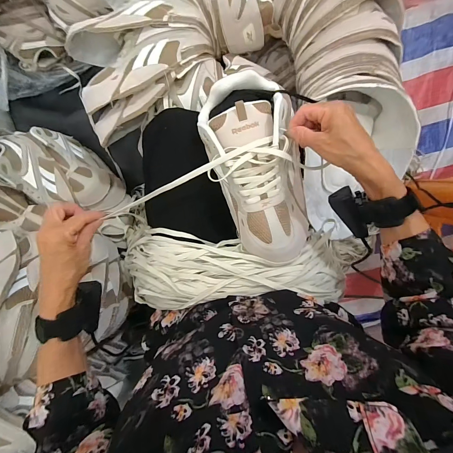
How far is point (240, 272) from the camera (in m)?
0.377
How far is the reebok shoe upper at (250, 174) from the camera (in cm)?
38.6
